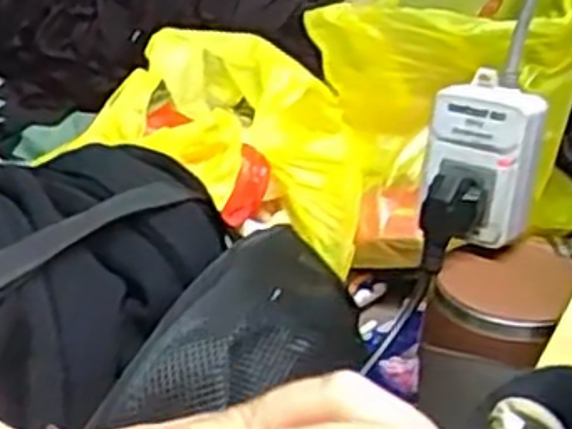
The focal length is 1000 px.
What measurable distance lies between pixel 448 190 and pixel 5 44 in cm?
207.5

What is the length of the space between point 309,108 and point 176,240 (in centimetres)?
22.2

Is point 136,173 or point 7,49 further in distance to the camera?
point 7,49

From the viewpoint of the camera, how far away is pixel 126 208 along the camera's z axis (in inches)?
25.35

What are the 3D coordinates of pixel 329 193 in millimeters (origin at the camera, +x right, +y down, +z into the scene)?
(32, -16, 752)

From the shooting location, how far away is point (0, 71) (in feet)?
8.01

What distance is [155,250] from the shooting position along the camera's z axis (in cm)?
64.1

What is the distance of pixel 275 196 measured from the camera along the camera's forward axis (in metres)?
0.77

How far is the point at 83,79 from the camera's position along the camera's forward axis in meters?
2.30

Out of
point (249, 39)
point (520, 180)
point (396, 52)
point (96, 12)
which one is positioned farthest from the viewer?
point (96, 12)

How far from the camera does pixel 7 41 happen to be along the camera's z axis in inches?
96.00

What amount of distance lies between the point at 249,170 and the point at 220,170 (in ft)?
0.07

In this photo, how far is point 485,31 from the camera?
2.284 ft

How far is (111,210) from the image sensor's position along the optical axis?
2.096ft

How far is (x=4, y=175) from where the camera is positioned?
26.93 inches

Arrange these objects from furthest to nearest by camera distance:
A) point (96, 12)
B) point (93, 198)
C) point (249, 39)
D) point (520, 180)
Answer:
point (96, 12), point (249, 39), point (93, 198), point (520, 180)

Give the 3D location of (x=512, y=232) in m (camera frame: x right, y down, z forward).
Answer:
(0.132, 0.010, 0.597)

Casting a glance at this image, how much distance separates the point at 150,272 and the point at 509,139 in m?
0.23

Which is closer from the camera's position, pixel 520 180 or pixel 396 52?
pixel 520 180

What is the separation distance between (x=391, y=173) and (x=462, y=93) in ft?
0.54

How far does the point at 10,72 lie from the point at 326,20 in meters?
1.77

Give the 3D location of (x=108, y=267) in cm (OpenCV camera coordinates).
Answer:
(-11.3, 3.4, 62.9)

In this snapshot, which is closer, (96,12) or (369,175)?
(369,175)
